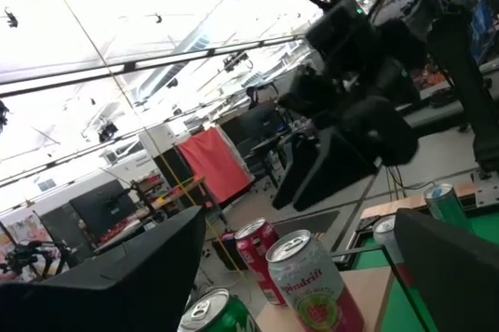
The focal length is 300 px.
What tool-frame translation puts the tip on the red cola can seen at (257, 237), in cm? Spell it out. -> Left three centimetres, then down eighteen centimetres, then forward twenty-seven centimetres
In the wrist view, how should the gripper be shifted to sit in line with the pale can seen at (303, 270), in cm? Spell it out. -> Right two centimetres, then down fourteen centimetres
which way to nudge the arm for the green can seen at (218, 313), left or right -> Left
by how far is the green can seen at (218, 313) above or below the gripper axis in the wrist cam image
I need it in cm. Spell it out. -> Down sixteen centimetres
